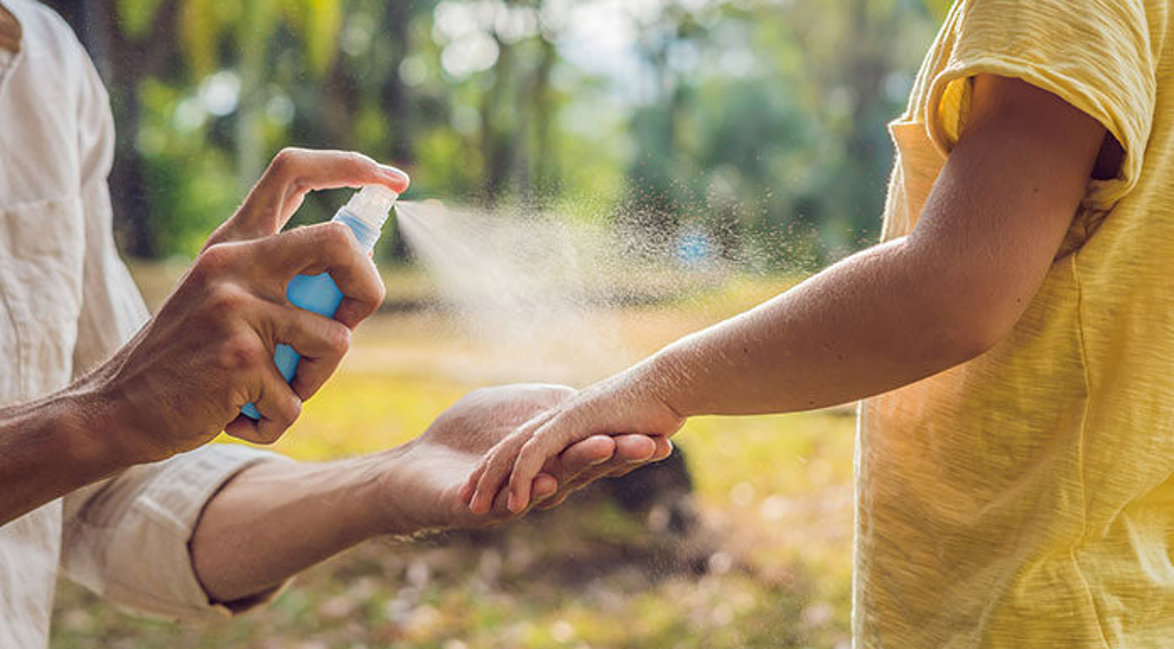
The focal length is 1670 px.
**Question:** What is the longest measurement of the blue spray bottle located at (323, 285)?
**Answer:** 145 mm

